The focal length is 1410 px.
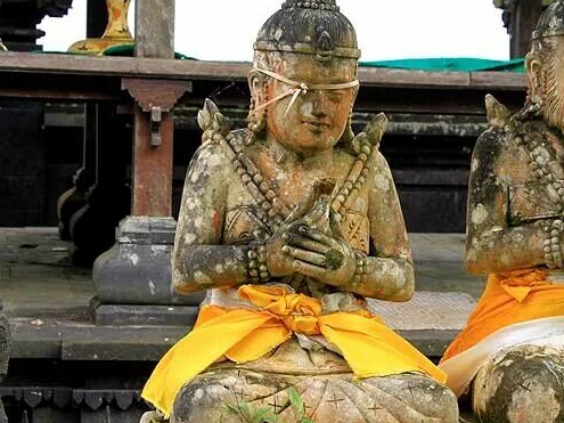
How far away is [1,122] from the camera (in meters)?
13.2

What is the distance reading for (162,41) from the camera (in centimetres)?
820

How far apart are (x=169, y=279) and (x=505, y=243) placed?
361cm

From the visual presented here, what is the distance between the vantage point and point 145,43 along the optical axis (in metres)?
8.19

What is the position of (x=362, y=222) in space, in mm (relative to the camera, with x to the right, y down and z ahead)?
(269, 38, 4687)

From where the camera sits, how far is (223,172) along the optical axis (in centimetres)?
465

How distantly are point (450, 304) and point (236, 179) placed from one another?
4714 mm

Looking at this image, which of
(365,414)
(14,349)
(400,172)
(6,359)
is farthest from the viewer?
(400,172)

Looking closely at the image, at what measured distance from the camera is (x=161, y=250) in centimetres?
814

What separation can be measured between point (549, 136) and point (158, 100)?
3.67 meters

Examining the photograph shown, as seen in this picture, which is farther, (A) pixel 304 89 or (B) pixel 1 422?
(B) pixel 1 422

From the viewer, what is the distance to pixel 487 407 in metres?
4.52

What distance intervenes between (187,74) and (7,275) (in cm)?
279

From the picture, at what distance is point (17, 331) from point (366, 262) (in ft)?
12.5

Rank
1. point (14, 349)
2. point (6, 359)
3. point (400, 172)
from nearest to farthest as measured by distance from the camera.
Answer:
point (6, 359), point (14, 349), point (400, 172)

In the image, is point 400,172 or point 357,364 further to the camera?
point 400,172

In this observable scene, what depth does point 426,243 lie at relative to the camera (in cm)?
1278

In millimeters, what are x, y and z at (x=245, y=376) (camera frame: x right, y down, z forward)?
(-111, 504, 4297)

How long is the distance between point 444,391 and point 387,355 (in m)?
0.23

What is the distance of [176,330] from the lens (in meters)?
7.85

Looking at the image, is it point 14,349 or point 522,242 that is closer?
point 522,242

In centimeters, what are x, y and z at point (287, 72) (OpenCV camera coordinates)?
(2, -45, 454)

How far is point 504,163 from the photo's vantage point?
15.9 feet
